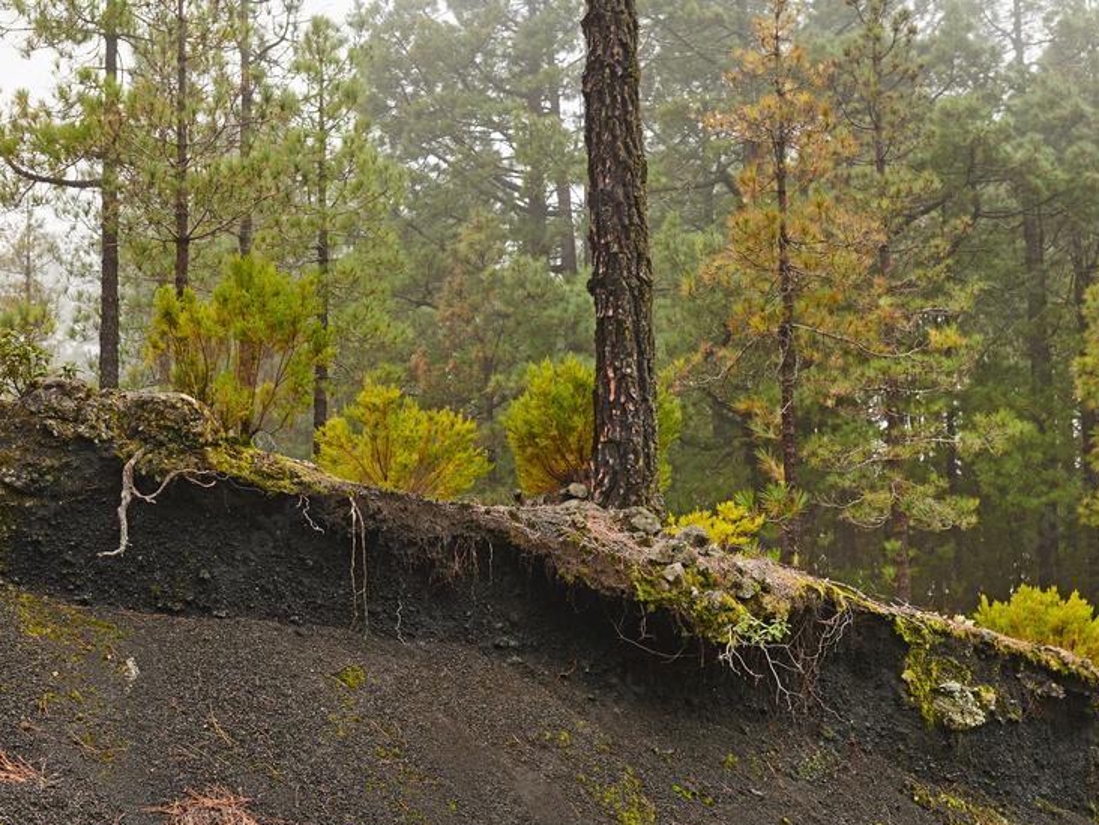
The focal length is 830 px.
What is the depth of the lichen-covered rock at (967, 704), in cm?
458.2
